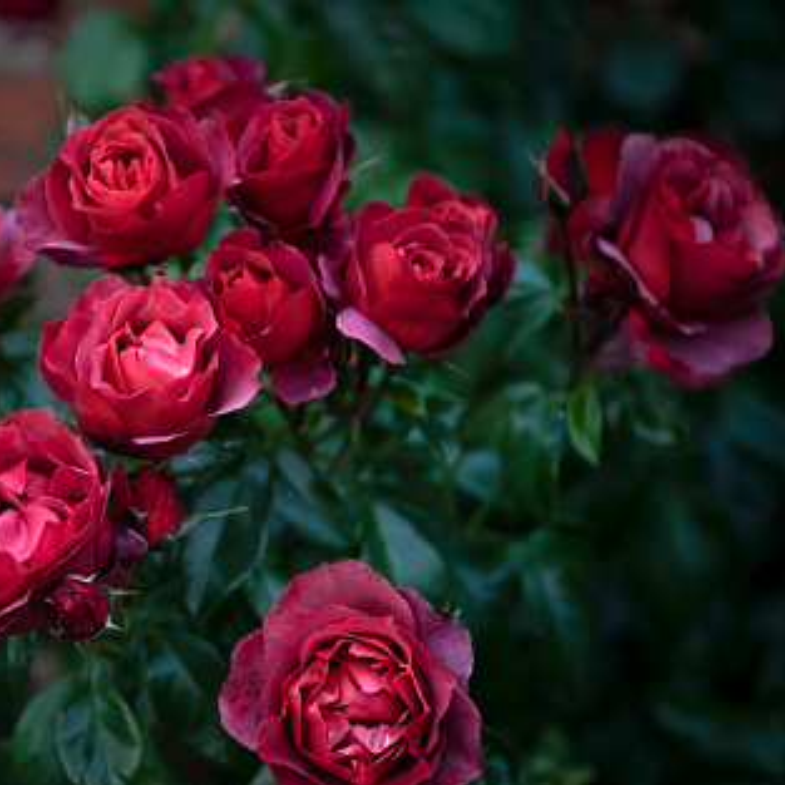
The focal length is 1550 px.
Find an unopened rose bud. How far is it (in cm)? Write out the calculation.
Pixel: (146, 502)
Edges: (116, 470), (174, 530)
Span in the image = sqrt((174 - 116)^2 + (530 - 470)^2) = 83 px
Actual span: about 2.3 cm
Depth = focal length * actual span / span in the image = 1550 * 2.3 / 83 = 43.0 cm
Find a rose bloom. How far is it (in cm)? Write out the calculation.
Pixel: (357, 695)
Edges: (264, 623), (470, 781)
Span in the image = sqrt((470 - 264)^2 + (781 - 623)^2) = 260 px
Actual span: about 6.9 cm
Depth = focal length * actual span / span in the image = 1550 * 6.9 / 260 = 41.1 cm
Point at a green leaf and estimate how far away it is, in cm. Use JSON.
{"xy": [99, 741], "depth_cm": 44.6}
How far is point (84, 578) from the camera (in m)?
0.414
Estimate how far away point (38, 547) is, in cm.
40.2
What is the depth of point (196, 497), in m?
0.476
